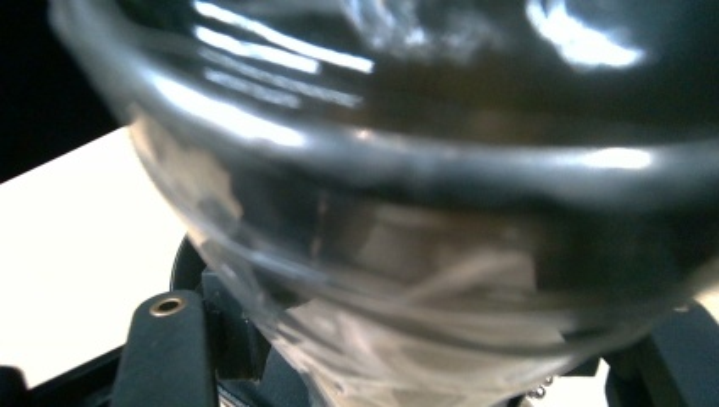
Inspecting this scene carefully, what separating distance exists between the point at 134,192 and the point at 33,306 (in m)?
0.13

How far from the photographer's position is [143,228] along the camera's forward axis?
0.33 meters

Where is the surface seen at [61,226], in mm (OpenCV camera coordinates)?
(-271, 21, 333)

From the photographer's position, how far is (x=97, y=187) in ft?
1.24

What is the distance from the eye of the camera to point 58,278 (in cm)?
28.5

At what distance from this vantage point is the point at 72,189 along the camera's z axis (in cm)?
37.8

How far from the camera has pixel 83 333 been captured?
24.7cm

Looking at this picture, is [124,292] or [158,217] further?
[158,217]

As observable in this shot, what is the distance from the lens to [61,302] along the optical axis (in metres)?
0.27

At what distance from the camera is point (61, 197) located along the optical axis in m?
0.37

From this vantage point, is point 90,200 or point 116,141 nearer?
point 90,200

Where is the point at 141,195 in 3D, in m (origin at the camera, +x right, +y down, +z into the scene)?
(-0.214, -0.007, 0.362)

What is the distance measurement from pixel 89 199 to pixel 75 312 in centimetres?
14.6

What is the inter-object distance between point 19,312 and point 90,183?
160mm

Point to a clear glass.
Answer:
(407, 255)

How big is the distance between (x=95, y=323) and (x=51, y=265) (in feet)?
0.29

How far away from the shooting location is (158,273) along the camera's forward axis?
0.28 m

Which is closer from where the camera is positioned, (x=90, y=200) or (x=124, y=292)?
(x=124, y=292)
